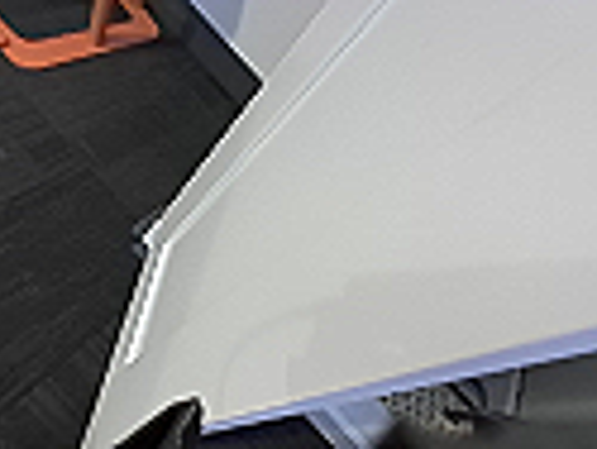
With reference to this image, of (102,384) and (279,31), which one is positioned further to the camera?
(279,31)

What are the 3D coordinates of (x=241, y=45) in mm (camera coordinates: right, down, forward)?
(-144, -445, 1066)

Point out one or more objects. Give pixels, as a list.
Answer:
- white wardrobe door [417, 203]

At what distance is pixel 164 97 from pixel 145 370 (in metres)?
0.70

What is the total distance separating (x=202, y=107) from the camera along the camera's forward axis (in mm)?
1085

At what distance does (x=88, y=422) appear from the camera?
24.88 inches

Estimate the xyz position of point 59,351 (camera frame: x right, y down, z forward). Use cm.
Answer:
(-38.3, 20.3, 64.6)

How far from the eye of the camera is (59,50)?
34.21 inches

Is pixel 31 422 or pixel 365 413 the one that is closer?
pixel 31 422

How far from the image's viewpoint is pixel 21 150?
0.74 meters

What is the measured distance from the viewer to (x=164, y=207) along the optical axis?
0.89m

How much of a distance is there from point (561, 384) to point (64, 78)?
1.20m

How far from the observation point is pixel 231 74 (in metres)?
1.13

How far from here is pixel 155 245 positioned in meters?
0.77

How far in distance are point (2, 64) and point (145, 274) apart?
0.52 m

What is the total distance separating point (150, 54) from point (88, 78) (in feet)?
0.66

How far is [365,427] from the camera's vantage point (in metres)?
0.84
